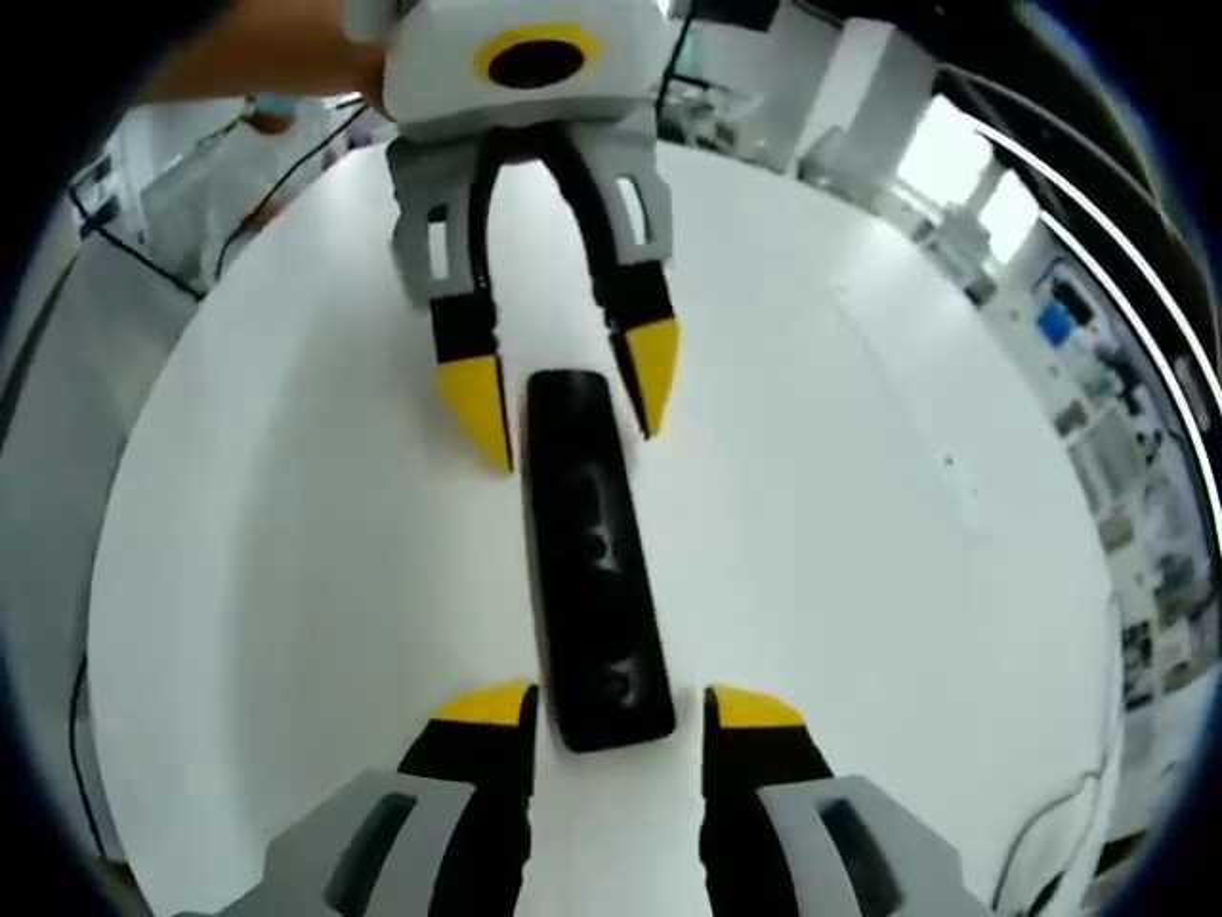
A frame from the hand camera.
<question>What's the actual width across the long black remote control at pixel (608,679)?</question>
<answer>about 4 cm</answer>
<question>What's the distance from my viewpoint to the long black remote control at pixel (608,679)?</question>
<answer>about 11 cm</answer>
